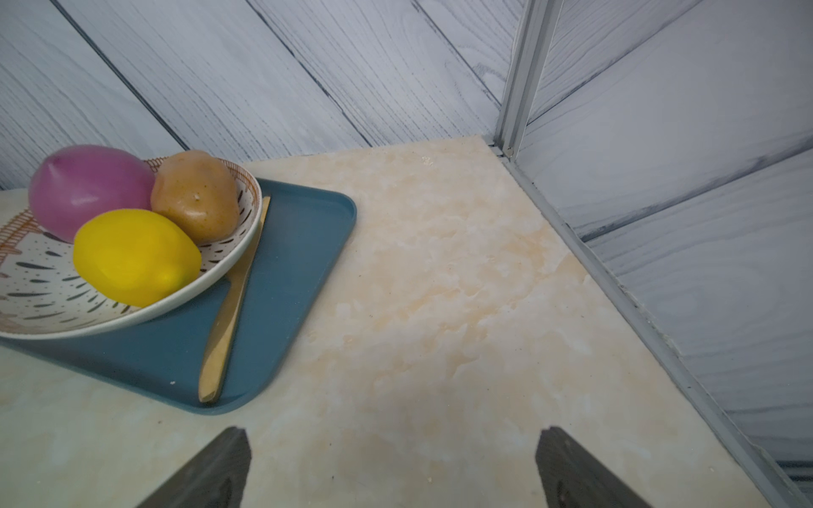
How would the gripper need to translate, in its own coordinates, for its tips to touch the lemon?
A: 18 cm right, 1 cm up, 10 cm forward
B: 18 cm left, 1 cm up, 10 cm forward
B
